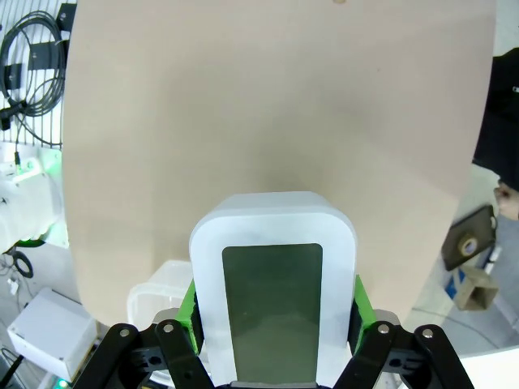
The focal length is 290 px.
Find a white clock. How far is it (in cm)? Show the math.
Pixel: (272, 254)
Opposite edges: (195, 287), (353, 290)
Apparent span = sqrt((353 - 195)**2 + (290 - 287)**2) = 158 px
True span ~ 6.1 cm
Distance from the camera = focal length * true span / apparent span = 290 * 6.1 / 158 = 11.2 cm
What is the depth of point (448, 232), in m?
1.328
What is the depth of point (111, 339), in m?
0.086
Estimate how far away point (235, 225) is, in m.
0.104
